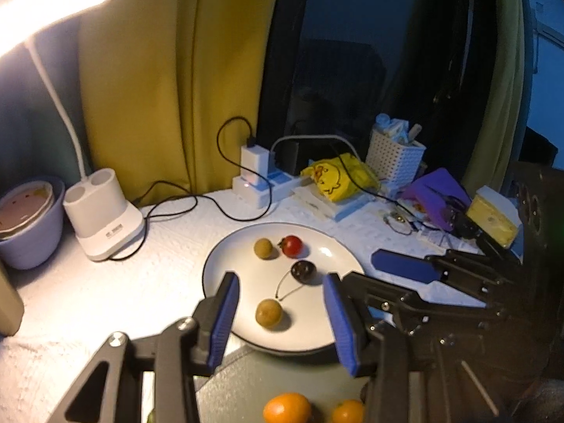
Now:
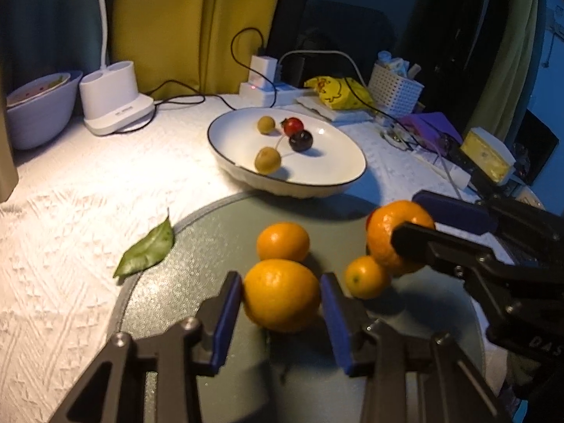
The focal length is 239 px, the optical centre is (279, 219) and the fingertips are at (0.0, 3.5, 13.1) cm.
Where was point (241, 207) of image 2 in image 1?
[247, 365]
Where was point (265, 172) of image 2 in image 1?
[267, 327]
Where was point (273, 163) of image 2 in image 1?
[274, 321]
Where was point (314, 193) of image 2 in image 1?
[316, 352]
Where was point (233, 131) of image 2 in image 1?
[229, 265]
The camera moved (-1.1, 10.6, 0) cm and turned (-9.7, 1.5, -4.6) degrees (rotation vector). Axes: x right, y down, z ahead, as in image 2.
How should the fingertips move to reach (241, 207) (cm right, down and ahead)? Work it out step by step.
Match in image 1: (247, 365)
Lens distortion: too large to triangulate
Estimated depth ≈ 20.4 cm
Right of the camera = (x − centre x) × depth ÷ focal length = (241 − 279) × 20.4 ÷ 239 = -3.2 cm
Down from the camera = (y − centre y) × depth ÷ focal length = (207 − 219) × 20.4 ÷ 239 = -1.0 cm
Offset = (right, down, depth) − fingertips = (-3.2, -1.0, 20.4) − (0.0, 3.5, 13.1) = (-3.2, -4.5, 7.3) cm
If I closed now, would that point be between the fingertips? no
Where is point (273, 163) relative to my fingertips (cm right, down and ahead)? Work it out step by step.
Match in image 1: (274, 321)
Lens distortion: small
Corrected for the turn = (274, 321) rotated by (9.7, -1.5, 4.6) degrees = (262, 275)
Disparity in y = 275 − 163 = 112 px
Pixels from centre = 275 − 219 = 56 px
Depth = (focal length × move down − pixels from centre × move ahead) ÷ disparity = (239 × 10.6 − 56 × 0) ÷ 112 = (2533.4 − 0) ÷ 112 = 2533.4 ÷ 112 = 22.6 cm
Right of the camera = (x − centre x) × depth ÷ focal length = (273 − 279) × 22.6 ÷ 239 = -0.6 cm
Down from the camera = (y − centre y) × depth ÷ focal length = (163 − 219) × 22.6 ÷ 239 = -5.3 cm
Offset = (right, down, depth) − fingertips = (-0.6, -5.3, 22.6) − (0.0, 3.5, 13.1) = (-0.6, -8.8, 9.5) cm
If I closed now, would that point be between the fingertips? no
